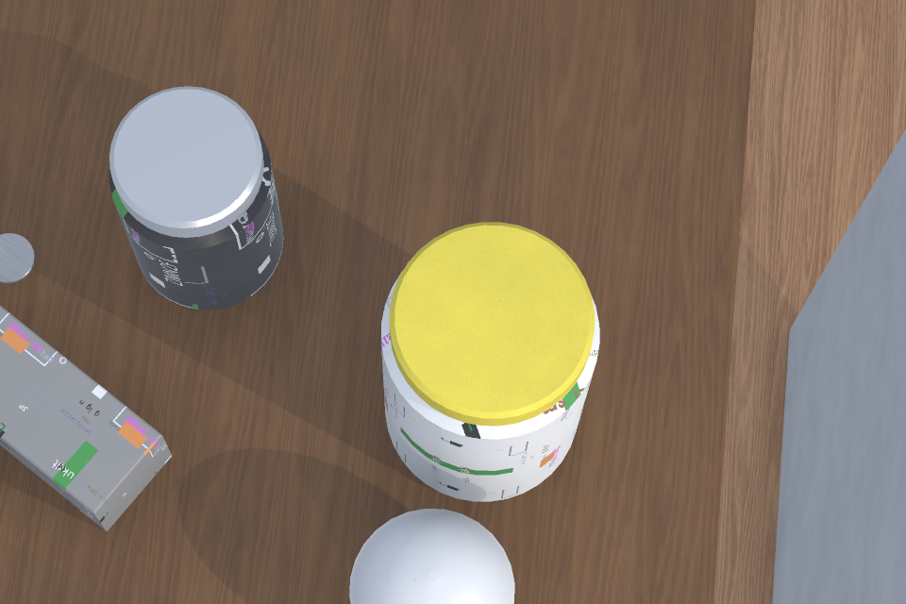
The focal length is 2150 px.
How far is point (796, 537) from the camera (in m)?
1.757
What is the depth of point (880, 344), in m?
1.475
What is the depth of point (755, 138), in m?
1.979
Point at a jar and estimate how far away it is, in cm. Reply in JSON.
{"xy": [487, 360], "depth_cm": 78.7}
